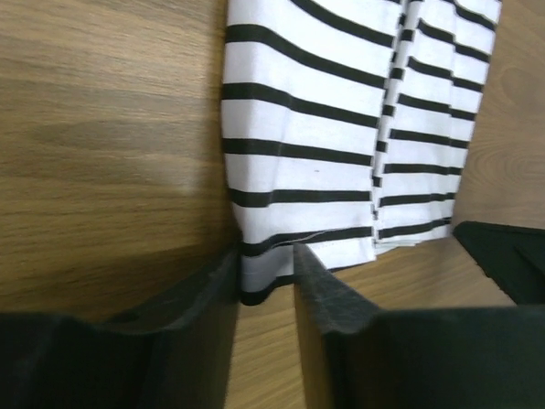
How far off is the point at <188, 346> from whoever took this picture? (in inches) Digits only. 3
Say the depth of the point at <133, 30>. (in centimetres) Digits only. 11
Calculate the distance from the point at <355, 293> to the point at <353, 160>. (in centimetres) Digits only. 10
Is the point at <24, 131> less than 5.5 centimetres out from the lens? no
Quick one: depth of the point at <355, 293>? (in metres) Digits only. 0.09
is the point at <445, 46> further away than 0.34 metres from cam no
